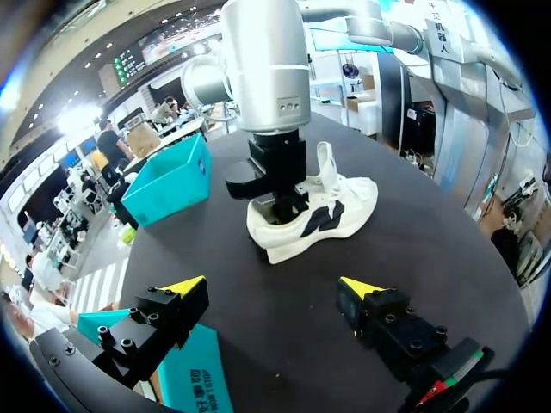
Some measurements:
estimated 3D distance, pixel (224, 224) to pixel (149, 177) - 533 mm
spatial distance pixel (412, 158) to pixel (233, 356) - 2312 mm
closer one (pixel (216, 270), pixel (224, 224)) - pixel (216, 270)
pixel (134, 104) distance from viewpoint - 3959 mm
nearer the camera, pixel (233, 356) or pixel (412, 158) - pixel (233, 356)
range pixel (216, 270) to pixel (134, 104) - 6861 mm
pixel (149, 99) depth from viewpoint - 4134 mm
